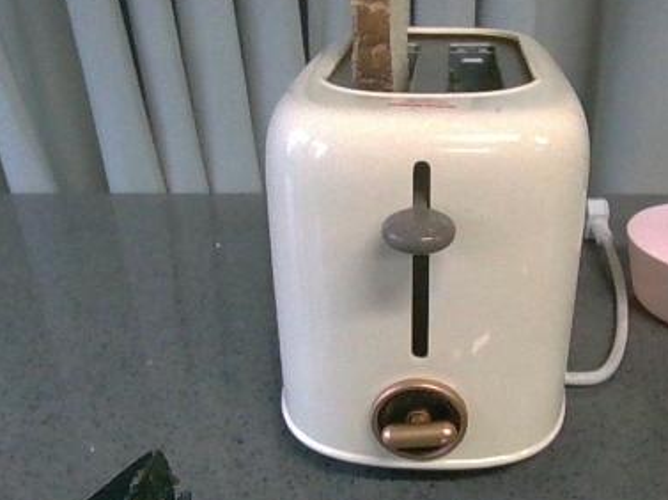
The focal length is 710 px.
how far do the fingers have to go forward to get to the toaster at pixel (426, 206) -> 6 in
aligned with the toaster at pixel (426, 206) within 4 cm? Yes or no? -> Yes
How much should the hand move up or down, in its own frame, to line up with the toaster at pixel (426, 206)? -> 1 in down
